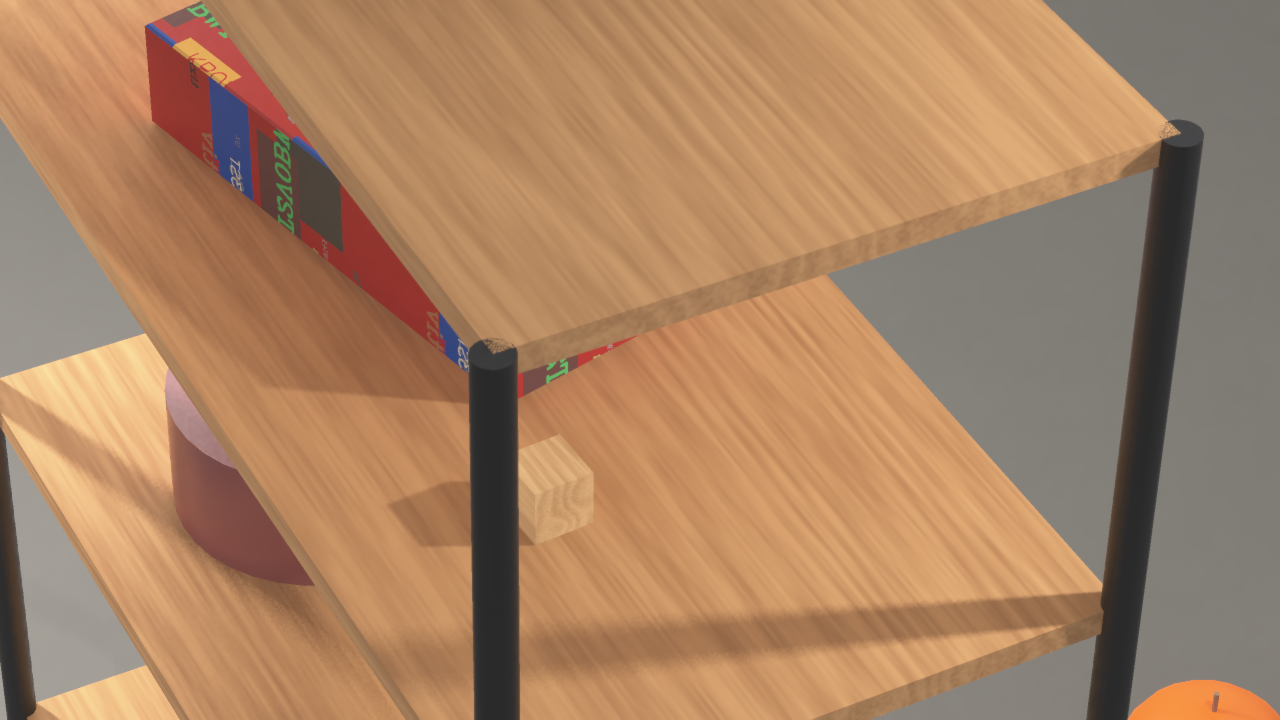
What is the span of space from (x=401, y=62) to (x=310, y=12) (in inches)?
1.33

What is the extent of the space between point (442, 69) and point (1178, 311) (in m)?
0.207

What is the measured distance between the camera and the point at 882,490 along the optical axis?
1174 millimetres

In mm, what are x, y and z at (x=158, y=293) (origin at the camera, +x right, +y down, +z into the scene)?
(-150, -21, 1240)

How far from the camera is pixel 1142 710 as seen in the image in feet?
5.710

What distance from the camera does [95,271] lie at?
2.066 meters

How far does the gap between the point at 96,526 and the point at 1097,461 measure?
0.696 m

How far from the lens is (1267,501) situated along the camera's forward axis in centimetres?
194.1

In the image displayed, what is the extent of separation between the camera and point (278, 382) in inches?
47.55

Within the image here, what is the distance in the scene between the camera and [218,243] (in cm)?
126.0

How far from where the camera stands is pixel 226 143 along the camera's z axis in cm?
127.3

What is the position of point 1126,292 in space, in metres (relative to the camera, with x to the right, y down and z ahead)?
(0.252, -0.035, 2.065)

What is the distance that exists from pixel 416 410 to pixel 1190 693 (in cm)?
63.1

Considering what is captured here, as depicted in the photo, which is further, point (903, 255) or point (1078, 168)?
point (903, 255)

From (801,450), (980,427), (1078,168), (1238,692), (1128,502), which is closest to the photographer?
(1078,168)

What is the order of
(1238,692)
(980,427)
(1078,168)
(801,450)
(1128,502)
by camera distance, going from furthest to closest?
1. (980,427)
2. (1238,692)
3. (801,450)
4. (1128,502)
5. (1078,168)

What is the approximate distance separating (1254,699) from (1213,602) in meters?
0.151

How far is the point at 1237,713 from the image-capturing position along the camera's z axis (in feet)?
5.657

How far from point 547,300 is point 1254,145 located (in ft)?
4.092

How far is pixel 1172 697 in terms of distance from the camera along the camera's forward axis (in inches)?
68.33

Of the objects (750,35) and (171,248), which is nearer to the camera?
(750,35)

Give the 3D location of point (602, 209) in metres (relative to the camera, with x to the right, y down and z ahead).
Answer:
(-0.009, -0.038, 1.002)
